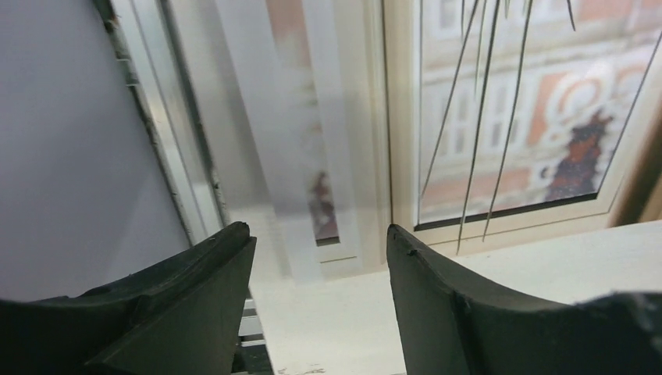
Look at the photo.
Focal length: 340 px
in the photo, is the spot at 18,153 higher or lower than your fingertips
In the photo, the spot at 18,153 appears higher than the fingertips.
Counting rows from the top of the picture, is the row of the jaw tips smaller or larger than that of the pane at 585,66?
The row number is larger for the jaw tips.
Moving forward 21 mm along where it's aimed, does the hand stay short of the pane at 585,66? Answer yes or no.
yes
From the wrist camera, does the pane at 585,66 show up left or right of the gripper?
Looks like right.
